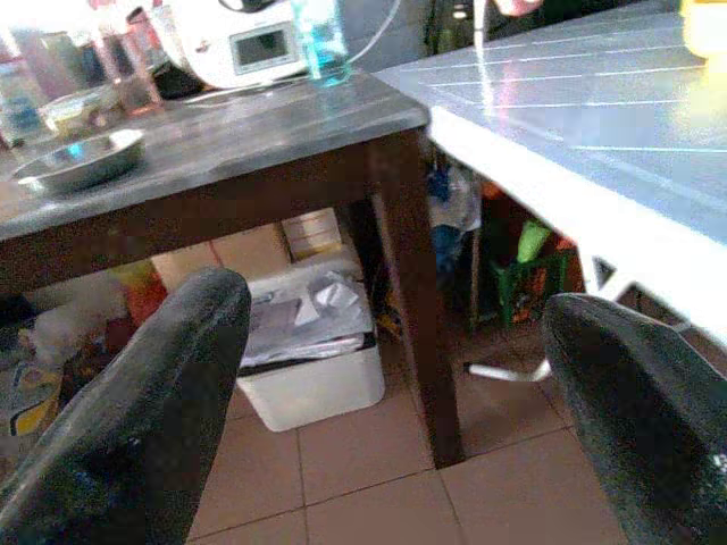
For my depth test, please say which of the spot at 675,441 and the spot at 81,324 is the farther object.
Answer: spot at 81,324
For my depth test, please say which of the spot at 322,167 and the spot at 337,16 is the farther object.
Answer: spot at 337,16
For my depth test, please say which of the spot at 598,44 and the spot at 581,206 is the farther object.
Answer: spot at 598,44
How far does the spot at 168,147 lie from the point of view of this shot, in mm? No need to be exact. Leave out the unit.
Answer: 603
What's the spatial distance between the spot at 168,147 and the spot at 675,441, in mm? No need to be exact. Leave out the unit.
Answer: 647
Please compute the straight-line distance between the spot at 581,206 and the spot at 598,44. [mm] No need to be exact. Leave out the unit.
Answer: 434
